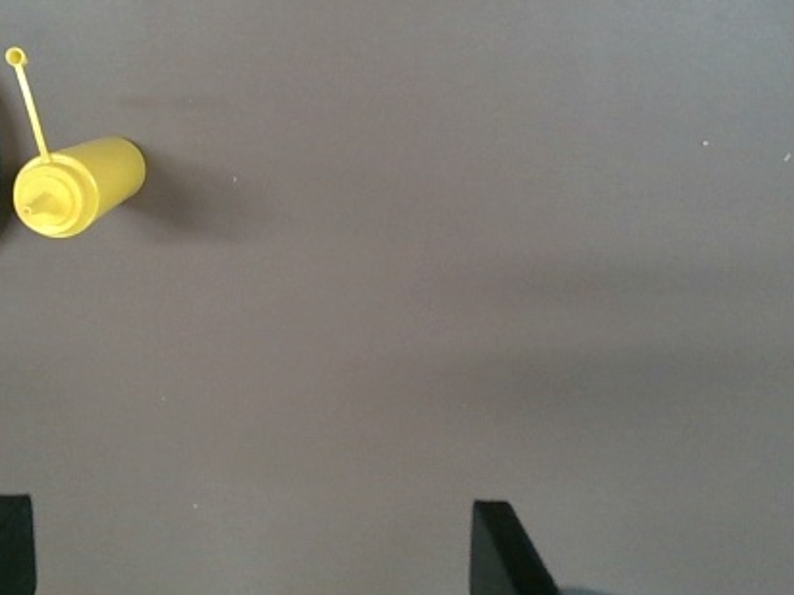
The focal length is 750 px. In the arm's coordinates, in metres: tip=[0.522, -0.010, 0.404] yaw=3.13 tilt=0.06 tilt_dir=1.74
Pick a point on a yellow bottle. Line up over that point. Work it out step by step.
Yellow bottle: at (78, 190)
Where the gripper would land: (281, 228)
Gap right in the picture ≈ -0.110 m
Gap up in the picture ≈ 0.046 m
Picture right, in the arm's axes = (cos(yaw), sin(yaw)) = (cos(3.13), sin(3.13)) = (-1.000, 0.012)
Picture up, in the arm's axes = (-sin(yaw), cos(yaw)) = (-0.012, -1.000)
Move = gap right × picture right + gap up × picture up = -0.110 × (-1.000, 0.012) + 0.046 × (-0.012, -1.000) = (0.109, -0.047) m
Goal = tip + move = (0.522, -0.010) + (0.109, -0.047) = (0.631, -0.057) m
Distance to move = √(0.109² + (-0.047)²) = 0.119 m
Lined up already (within 0.02 m)? 0.119 ≥ 0.02, so no
